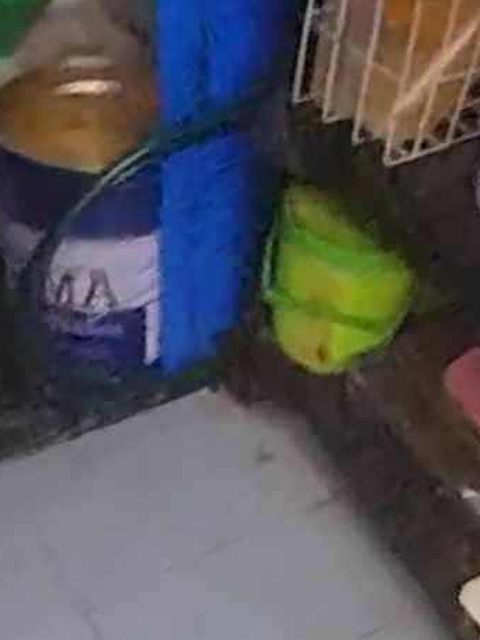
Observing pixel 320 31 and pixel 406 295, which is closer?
pixel 320 31

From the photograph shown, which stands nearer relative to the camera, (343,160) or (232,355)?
(343,160)

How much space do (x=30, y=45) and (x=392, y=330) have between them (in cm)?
71.9

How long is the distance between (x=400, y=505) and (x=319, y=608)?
6.42 inches

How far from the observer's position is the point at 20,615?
1.243m

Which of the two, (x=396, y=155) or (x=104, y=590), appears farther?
(x=104, y=590)

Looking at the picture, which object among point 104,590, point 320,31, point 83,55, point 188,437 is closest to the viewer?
point 320,31

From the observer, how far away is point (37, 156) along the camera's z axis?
1.627 m

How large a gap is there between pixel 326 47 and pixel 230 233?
0.325 meters

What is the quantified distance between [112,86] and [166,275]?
1.077ft

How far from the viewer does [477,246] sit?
1.242 meters

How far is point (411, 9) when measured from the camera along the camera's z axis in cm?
104.6

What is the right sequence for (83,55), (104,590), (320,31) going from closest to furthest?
(320,31) < (104,590) < (83,55)

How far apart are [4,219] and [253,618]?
686 mm

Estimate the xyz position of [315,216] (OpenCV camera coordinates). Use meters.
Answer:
(0.092, -0.126, 1.347)

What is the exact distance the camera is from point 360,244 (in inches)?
52.04

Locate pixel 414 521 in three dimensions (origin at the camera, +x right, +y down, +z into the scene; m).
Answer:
(0.215, 0.248, 1.332)

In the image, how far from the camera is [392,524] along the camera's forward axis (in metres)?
1.361

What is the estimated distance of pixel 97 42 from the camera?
164.2 centimetres

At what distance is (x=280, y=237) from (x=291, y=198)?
5.1 cm

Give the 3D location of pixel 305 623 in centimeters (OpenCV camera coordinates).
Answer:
(8.0, 37.4, 132.2)

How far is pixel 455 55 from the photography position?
112.4 cm

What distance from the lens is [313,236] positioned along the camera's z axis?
4.436 ft
